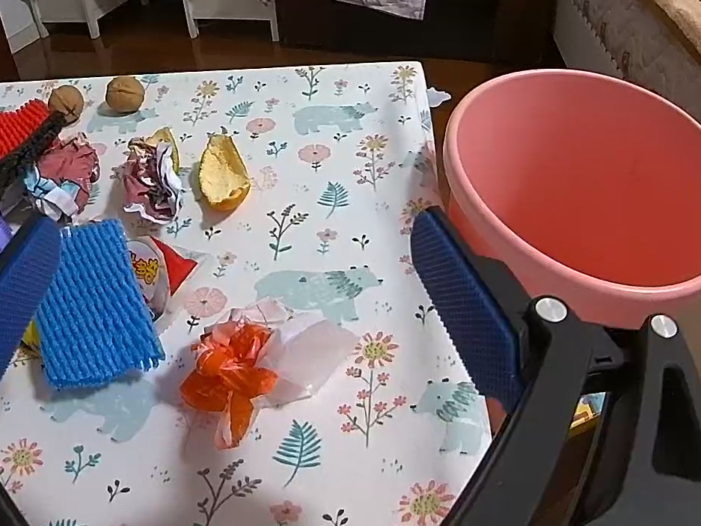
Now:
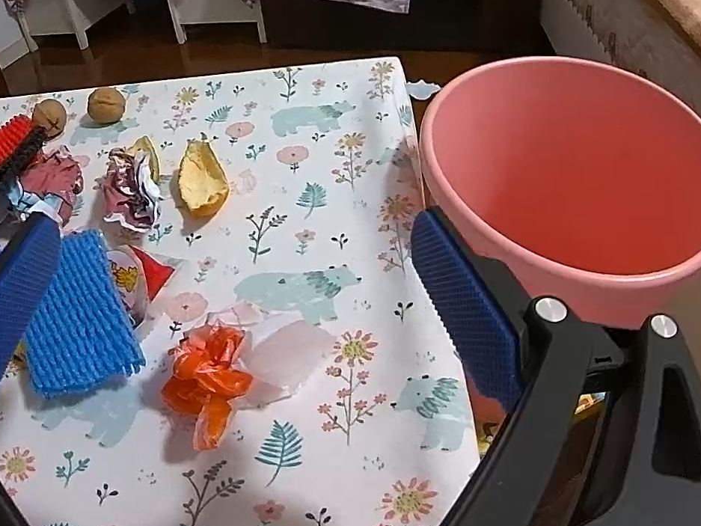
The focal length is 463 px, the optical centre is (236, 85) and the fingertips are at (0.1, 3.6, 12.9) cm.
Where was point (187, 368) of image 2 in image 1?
[211, 365]
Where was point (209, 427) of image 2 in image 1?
[232, 426]
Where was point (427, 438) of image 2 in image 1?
[446, 442]
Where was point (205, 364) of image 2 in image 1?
[230, 360]
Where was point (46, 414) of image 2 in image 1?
[56, 406]
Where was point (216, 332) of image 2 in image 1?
[242, 329]
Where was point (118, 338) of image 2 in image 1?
[138, 331]
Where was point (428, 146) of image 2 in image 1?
[453, 151]
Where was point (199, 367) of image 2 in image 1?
[224, 363]
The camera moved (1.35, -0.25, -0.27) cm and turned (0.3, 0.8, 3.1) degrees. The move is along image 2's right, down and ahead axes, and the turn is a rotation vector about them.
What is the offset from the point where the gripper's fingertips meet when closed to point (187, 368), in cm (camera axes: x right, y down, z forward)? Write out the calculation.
In image 1: (211, 365)
Lens distortion: too large to triangulate
Estimated depth ≈ 15.5 cm
Right of the camera ≈ -1.9 cm
Down from the camera ≈ 11.0 cm
From the fingertips = (right, down, depth) − fingertips = (-1.9, 11.0, 15.5) − (0.1, 3.6, 12.9) = (-2.0, 7.4, 2.6) cm
Between the fingers? no
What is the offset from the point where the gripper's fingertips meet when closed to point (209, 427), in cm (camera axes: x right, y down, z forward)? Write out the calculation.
In image 1: (232, 426)
Lens distortion: too large to triangulate
Estimated depth ≈ 13.7 cm
Right of the camera ≈ -1.0 cm
Down from the camera ≈ 12.7 cm
From the fingertips = (right, down, depth) − fingertips = (-1.0, 12.7, 13.7) − (0.1, 3.6, 12.9) = (-1.1, 9.1, 0.8) cm
Between the fingers? no
